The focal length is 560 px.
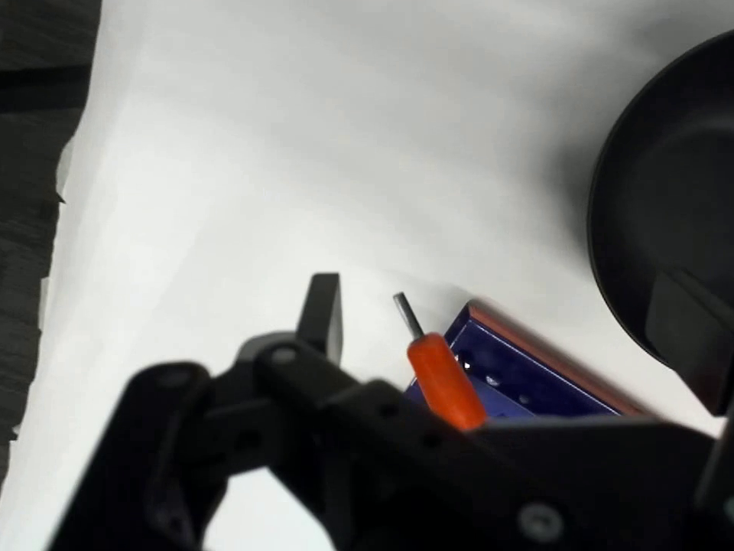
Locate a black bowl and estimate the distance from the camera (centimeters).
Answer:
(724,191), 31.6 centimeters

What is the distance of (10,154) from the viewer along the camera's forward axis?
4.614 feet

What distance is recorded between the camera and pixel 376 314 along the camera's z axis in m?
0.361

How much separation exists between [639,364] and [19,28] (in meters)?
1.539

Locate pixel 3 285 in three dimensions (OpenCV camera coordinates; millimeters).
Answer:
(-879, 24, 1446)

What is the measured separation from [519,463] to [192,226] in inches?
13.11

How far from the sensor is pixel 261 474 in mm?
388

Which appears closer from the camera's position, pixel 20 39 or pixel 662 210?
pixel 662 210

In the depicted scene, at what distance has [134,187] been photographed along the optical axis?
14.85 inches

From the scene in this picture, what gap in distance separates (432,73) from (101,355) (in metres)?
0.287

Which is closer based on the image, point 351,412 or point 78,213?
point 351,412

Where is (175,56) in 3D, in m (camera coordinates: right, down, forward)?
(-0.119, -0.137, 0.363)

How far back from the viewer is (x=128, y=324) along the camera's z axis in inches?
15.35

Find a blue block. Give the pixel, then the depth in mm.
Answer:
(534, 386), 340 mm

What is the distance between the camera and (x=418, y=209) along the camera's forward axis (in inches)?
13.77

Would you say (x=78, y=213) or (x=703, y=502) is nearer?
(x=703, y=502)

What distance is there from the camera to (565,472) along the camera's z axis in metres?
0.073

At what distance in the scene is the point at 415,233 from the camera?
35.2 centimetres

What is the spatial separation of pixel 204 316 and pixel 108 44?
7.12 inches
